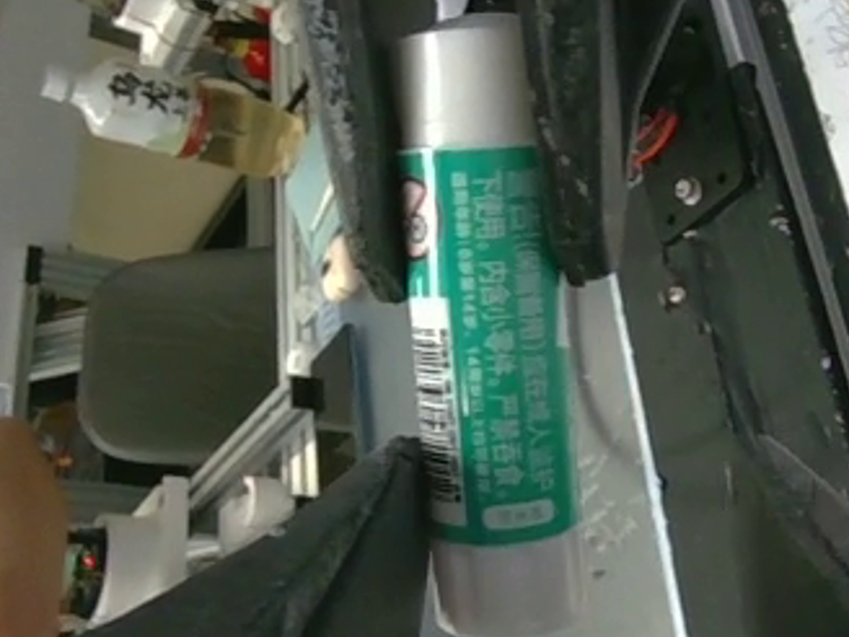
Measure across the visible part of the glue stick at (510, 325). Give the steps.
True size ≈ 1.8 cm
Edges: (413, 333), (563, 321)
Size in the image = √((563 − 413)² + (333 − 321)²) = 150 px
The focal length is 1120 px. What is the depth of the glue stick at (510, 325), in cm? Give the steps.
Distance = focal length × true size / size in the image = 1120 × 1.8 / 150 = 13.4 cm
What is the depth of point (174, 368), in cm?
163.3
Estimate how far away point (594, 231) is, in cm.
13.0
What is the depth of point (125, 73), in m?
1.01
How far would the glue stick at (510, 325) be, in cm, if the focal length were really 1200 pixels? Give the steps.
Distance = focal length × true size / size in the image = 1200 × 1.8 / 150 = 14.4 cm
